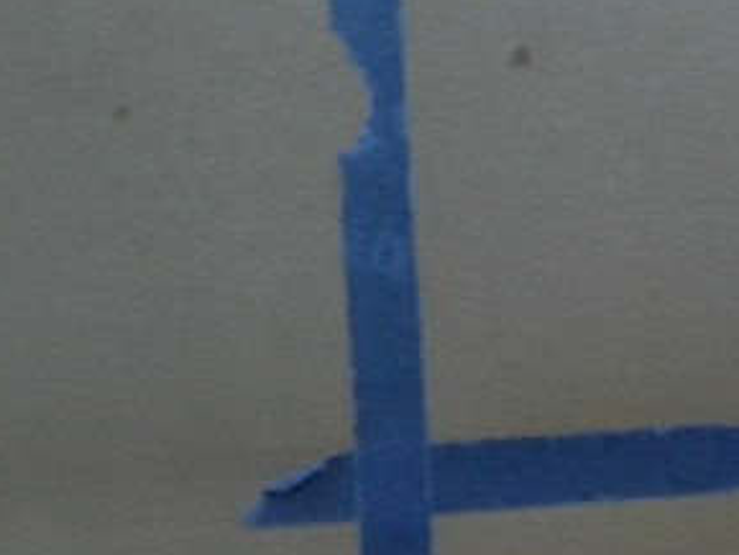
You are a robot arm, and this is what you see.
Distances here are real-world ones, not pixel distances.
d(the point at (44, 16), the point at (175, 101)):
2.1 centimeters.
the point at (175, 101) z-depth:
16.9 centimeters.
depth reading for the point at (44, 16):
17.1 centimeters.
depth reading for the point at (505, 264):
16.5 centimeters.
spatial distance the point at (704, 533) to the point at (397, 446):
4.5 centimeters.
